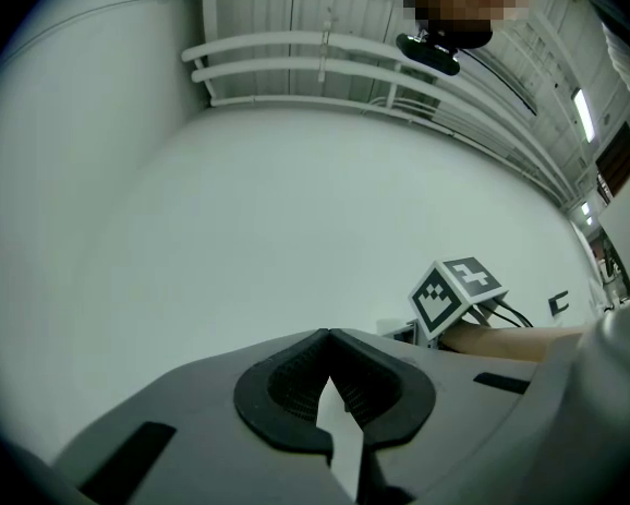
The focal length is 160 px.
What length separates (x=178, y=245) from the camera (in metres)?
0.393

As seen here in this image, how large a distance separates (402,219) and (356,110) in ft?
3.740

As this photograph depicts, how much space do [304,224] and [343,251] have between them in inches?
5.23

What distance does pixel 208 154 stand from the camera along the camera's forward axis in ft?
2.045

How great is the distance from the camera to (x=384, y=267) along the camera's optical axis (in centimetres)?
40.2

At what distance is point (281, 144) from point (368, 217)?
546 mm

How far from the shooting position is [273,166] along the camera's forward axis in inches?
22.93

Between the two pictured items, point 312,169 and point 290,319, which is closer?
point 290,319

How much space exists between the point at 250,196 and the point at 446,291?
0.541m

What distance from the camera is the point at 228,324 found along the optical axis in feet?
1.027

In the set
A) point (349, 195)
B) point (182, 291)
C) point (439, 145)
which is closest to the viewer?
point (182, 291)

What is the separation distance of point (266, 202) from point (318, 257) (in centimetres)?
24.6

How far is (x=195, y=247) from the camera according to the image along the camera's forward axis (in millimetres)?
395

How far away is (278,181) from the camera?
53.9cm

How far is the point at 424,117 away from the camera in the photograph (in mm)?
976

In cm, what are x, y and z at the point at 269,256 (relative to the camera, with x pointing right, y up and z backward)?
(-11.1, -1.1, -39.7)

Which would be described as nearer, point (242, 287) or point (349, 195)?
point (242, 287)

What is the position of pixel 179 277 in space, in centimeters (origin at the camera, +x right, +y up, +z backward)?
(-34.3, -6.5, -35.1)

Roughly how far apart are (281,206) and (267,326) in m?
0.333

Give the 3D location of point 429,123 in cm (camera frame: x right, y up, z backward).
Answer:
(89.4, 101.4, -91.6)

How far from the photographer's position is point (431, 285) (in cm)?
16.4

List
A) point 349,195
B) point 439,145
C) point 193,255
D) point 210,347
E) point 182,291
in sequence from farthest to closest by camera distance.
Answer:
point 439,145, point 349,195, point 193,255, point 182,291, point 210,347

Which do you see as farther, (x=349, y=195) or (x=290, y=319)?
(x=349, y=195)
